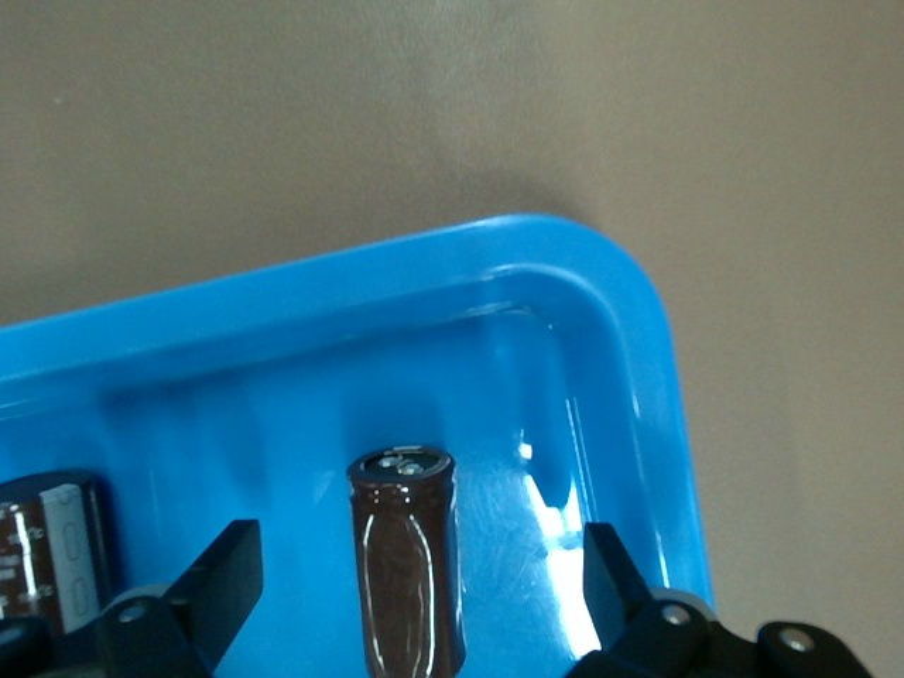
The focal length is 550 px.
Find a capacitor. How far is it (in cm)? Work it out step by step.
Location: (406, 557)
Edge pixels: (357, 566), (457, 560)
Span in the image = √((457 - 357)² + (566 - 560)²) = 100 px
Physical span ≈ 2.7 cm
Distance from the camera = focal length × physical span / span in the image = 550 × 2.7 / 100 = 14.8 cm
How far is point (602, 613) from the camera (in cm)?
12.9
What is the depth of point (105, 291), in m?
0.164
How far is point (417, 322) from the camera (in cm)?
16.0
